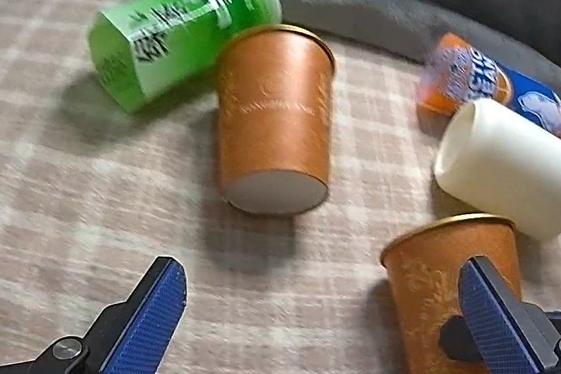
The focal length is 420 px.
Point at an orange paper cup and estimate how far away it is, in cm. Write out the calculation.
Pixel: (275, 72)
Opposite edges: (268, 214), (277, 25)
Apparent size = sqrt((277 - 268)**2 + (214 - 25)**2) = 189 px
Actual size ~ 10.1 cm
Distance from the camera = focal length * actual size / apparent size = 420 * 10.1 / 189 = 22.4 cm
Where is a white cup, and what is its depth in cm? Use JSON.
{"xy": [500, 162], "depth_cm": 24.6}
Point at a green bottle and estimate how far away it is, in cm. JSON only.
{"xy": [153, 41], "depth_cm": 20.3}
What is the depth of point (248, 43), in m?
0.220
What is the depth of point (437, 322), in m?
0.166
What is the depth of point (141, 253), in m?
0.182
